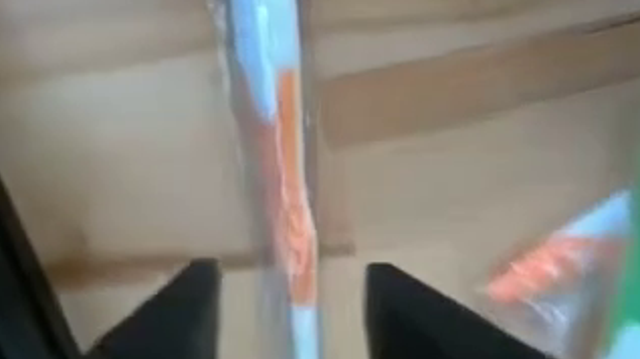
In camera coordinates, the point at (47, 150) has a depth of 0.153m.
In camera coordinates, the point at (638, 347) has a depth of 0.163m.
Of the two, the point at (326, 13) and the point at (188, 307), the farther is the point at (326, 13).
Along the camera's viewing axis, the point at (192, 122) is 0.147m out.
The depth of the point at (261, 190) is 0.154m.
Measured from the camera, the point at (544, 295) is 0.160m away.
